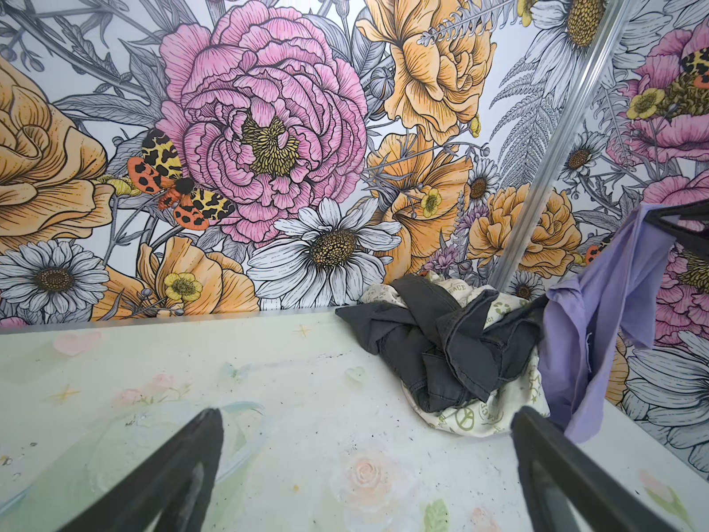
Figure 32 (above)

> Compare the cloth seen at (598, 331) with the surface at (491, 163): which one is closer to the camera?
cloth seen at (598, 331)
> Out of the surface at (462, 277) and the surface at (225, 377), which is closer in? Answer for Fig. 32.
surface at (225, 377)
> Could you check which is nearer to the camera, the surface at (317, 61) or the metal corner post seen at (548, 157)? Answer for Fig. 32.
surface at (317, 61)
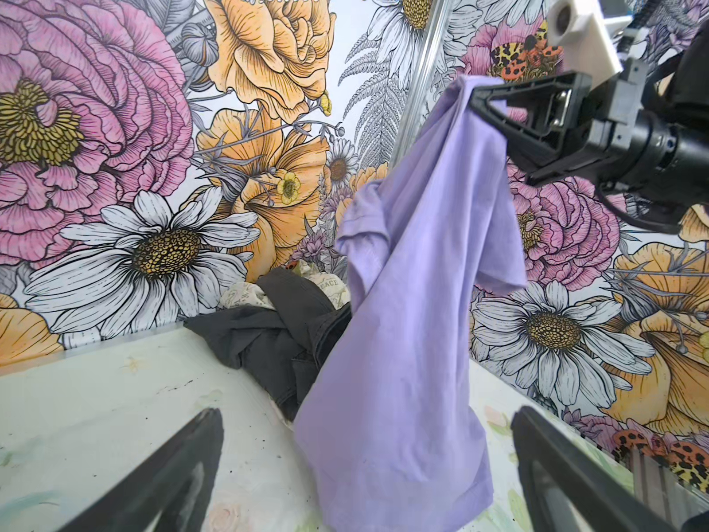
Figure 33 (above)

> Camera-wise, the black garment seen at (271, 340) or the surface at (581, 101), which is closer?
surface at (581, 101)
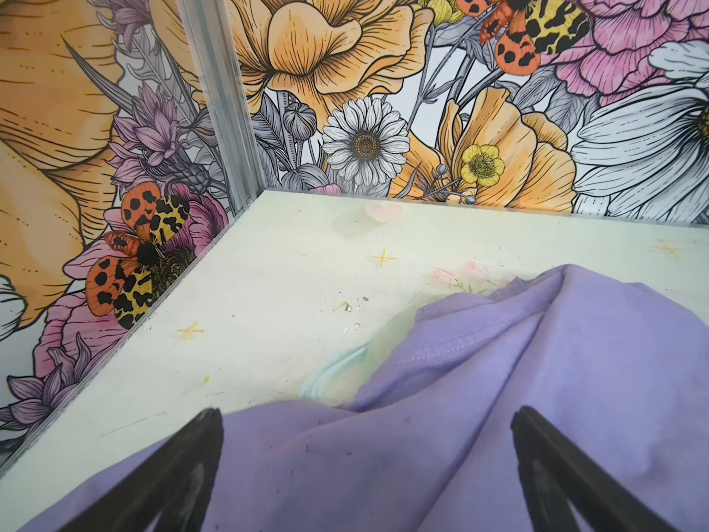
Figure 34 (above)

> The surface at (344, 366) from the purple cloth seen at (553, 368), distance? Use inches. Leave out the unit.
5.6
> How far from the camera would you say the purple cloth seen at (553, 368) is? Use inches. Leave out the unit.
6.4
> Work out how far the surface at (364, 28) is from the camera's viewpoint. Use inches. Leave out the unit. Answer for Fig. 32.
19.2
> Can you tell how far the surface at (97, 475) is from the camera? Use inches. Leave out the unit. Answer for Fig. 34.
7.5
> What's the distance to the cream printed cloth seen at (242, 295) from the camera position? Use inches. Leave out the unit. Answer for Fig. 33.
22.5
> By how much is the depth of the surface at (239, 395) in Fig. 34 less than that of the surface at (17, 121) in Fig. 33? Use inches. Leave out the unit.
5.2
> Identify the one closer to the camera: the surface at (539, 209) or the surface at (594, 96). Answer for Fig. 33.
surface at (594, 96)
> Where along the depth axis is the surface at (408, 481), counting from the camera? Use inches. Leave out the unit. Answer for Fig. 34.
5.9
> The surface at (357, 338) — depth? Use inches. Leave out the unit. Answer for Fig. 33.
10.1
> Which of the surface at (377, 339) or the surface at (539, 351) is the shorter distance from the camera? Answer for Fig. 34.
surface at (539, 351)
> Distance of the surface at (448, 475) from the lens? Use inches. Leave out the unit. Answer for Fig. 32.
15.9
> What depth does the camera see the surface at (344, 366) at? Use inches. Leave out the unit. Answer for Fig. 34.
9.4
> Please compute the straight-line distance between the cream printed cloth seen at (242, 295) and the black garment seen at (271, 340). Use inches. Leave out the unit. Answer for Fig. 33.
4.8
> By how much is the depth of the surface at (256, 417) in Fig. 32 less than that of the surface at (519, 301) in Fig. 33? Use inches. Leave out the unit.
11.0
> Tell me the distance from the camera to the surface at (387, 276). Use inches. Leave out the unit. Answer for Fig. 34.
12.3
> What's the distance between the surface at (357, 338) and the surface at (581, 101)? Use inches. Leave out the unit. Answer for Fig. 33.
9.8
